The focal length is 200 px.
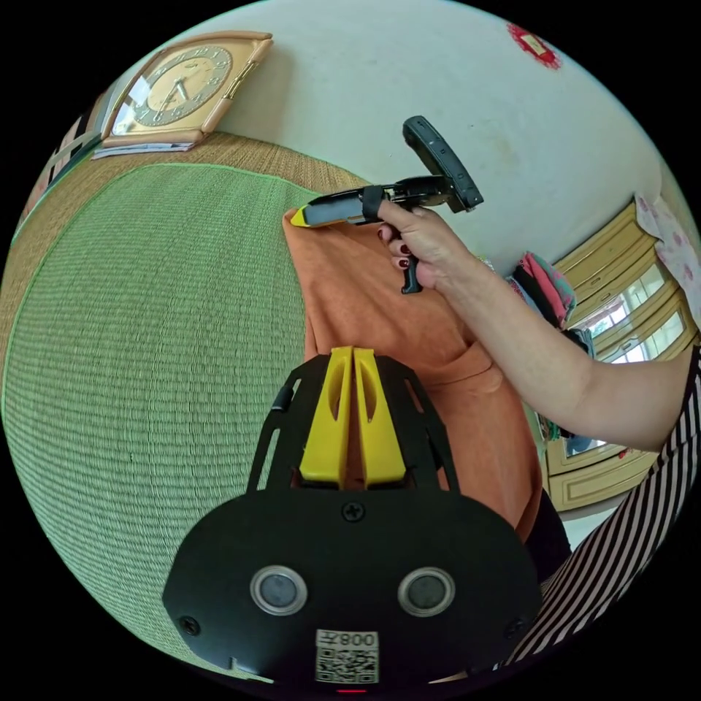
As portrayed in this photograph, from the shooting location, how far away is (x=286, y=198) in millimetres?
293

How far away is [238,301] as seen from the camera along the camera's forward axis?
0.604 feet

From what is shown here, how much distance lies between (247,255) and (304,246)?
0.073 m

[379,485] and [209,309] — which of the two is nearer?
[379,485]

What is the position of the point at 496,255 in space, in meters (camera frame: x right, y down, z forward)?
(0.885, -0.638, 1.006)

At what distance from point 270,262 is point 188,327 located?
0.419 ft

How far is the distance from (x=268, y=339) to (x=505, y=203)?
1.212 meters

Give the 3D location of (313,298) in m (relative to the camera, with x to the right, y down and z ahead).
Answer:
(-0.046, -0.065, 0.216)

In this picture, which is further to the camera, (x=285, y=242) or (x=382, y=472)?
(x=285, y=242)

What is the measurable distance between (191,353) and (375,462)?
170mm

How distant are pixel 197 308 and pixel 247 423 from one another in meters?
0.119

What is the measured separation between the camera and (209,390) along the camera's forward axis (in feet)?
0.463

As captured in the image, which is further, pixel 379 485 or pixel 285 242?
pixel 285 242

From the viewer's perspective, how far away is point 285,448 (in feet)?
0.226

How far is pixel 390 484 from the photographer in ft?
0.203

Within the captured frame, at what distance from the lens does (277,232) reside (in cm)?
24.9

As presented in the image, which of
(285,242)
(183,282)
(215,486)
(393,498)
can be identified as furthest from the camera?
(285,242)

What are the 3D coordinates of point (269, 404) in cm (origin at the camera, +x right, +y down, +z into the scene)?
(-7.4, 4.0, 16.5)

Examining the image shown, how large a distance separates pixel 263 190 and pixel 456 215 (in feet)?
2.854

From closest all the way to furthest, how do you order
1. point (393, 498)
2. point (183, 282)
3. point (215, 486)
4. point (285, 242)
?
1. point (393, 498)
2. point (215, 486)
3. point (183, 282)
4. point (285, 242)

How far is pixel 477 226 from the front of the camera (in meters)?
0.812

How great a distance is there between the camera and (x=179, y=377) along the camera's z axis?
0.129 meters

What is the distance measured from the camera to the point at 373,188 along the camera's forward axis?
177 millimetres
